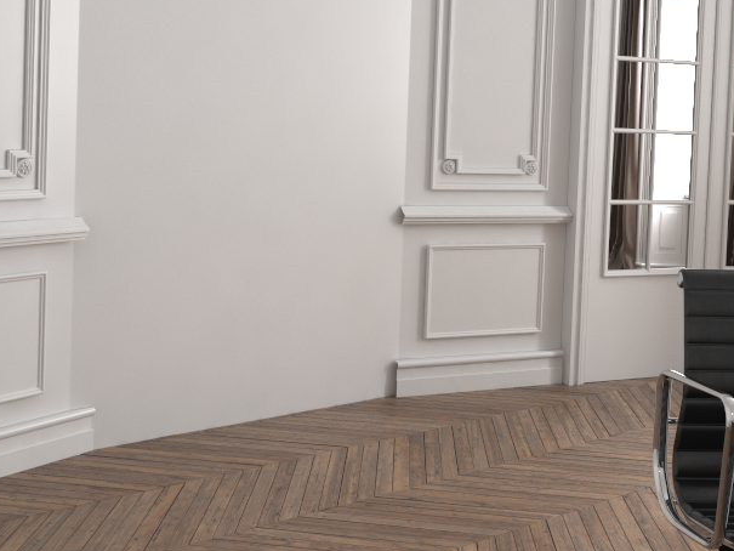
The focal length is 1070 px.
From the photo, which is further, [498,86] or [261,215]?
[498,86]

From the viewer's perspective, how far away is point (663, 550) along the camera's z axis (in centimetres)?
312

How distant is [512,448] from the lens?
4.01 metres

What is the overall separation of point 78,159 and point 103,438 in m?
0.98

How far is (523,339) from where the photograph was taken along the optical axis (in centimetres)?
491

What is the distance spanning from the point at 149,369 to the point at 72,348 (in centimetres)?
31

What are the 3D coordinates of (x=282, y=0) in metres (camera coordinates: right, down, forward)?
(-0.33, -1.05, 4.05)

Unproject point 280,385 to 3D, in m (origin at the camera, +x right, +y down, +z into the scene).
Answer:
(-0.34, 0.43, 4.31)

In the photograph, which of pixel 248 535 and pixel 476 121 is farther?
pixel 476 121

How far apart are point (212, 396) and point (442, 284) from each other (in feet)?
3.78

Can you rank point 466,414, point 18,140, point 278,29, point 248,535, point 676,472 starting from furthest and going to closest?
1. point 466,414
2. point 278,29
3. point 18,140
4. point 248,535
5. point 676,472

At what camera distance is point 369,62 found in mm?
4358

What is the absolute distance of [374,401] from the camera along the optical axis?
15.1 feet

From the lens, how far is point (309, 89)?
4.19 metres

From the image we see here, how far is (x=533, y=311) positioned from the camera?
4901 mm

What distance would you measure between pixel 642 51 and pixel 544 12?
21.1 inches

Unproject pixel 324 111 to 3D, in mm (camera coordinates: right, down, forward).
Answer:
(-170, -656, 4251)

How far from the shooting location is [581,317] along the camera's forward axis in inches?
194

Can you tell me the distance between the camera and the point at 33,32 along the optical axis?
3411 mm

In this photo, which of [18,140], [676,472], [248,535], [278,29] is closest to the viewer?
[676,472]

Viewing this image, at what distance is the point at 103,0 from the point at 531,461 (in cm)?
219

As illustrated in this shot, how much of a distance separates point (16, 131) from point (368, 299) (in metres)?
1.67

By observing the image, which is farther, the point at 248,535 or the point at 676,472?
the point at 248,535
